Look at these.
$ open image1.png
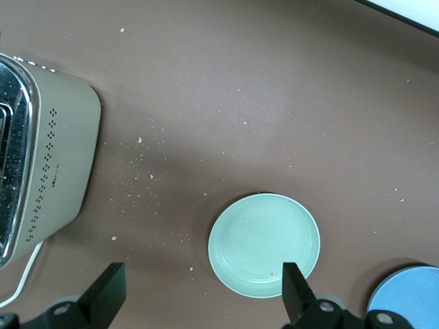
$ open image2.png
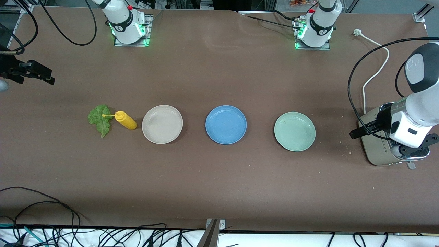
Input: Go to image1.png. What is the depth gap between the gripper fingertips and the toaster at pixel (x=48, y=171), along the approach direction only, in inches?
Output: About 6.3 inches, forward only.
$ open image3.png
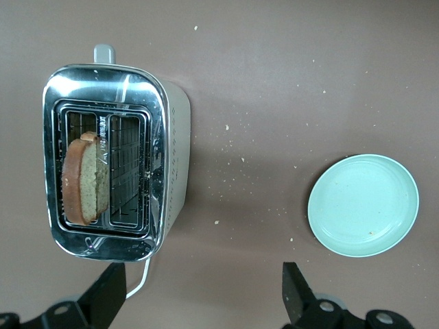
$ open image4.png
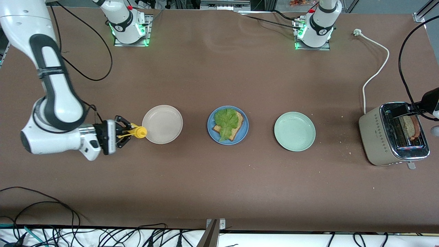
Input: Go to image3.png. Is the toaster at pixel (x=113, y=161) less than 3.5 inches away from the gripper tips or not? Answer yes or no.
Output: no
